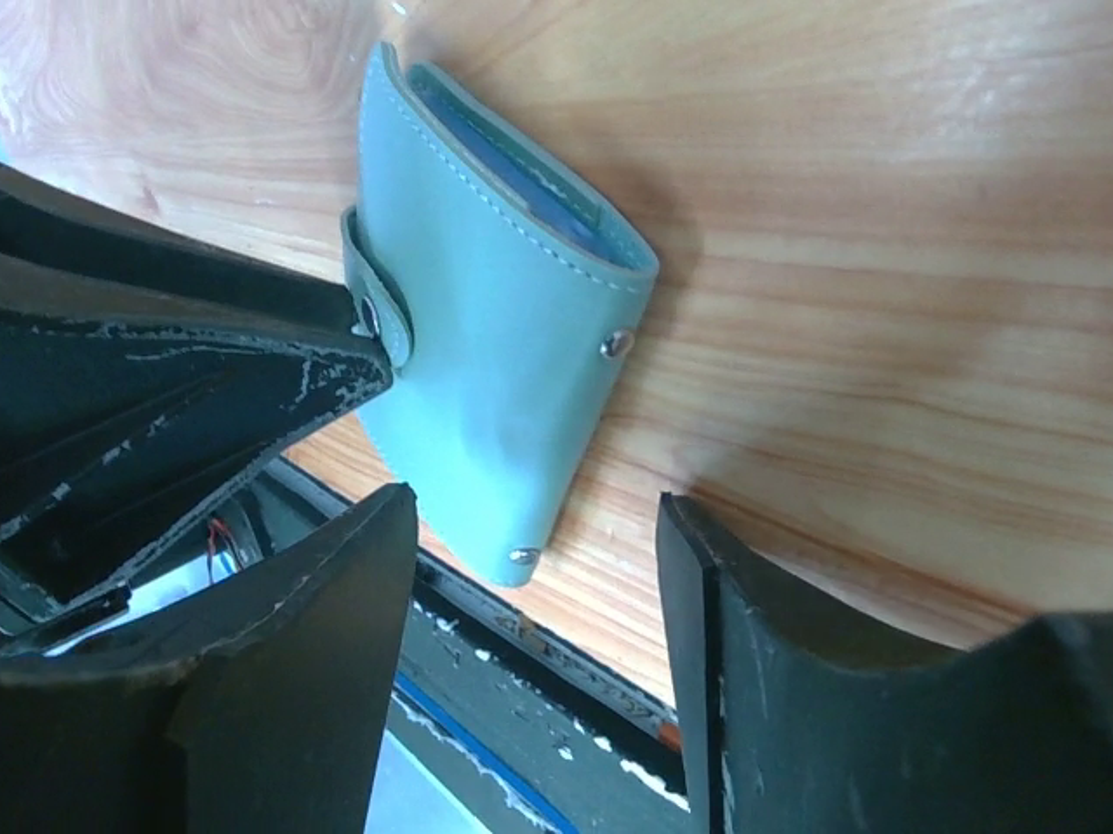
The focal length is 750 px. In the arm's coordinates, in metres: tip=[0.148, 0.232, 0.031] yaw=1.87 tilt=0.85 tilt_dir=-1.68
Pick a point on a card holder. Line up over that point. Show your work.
Card holder: pixel (503, 268)
Spot straight below the gripper: (585, 472)
Offset right in the image ≈ -0.010 m
Offset up in the image ≈ 0.046 m
Image right, in the arm's axes = (cos(yaw), sin(yaw)) = (cos(1.87), sin(1.87)) = (-0.295, 0.956)
Image up, in the arm's axes = (-sin(yaw), cos(yaw)) = (-0.956, -0.295)
Move = offset right × image right + offset up × image up = -0.010 × (-0.295, 0.956) + 0.046 × (-0.956, -0.295) = (-0.041, -0.023) m
New position = tip + move = (0.148, 0.232) + (-0.041, -0.023) = (0.107, 0.209) m
Length of the move = √((-0.041)² + (-0.023)²) = 0.047 m
Lined up before moving (within 0.02 m)? 0.047 ≥ 0.02, so no
